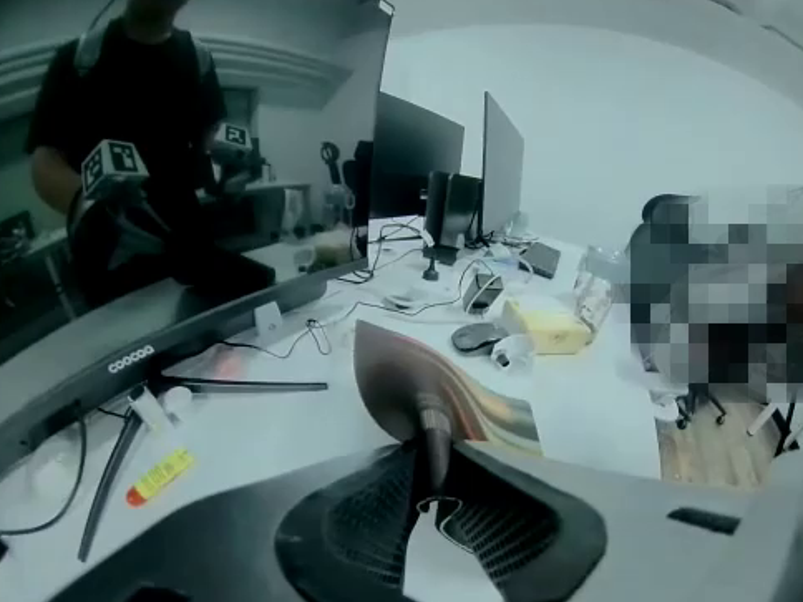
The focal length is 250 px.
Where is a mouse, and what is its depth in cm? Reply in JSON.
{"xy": [476, 339], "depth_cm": 37.3}
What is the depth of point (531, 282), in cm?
67.7
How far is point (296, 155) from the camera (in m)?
0.21
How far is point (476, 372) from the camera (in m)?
0.35
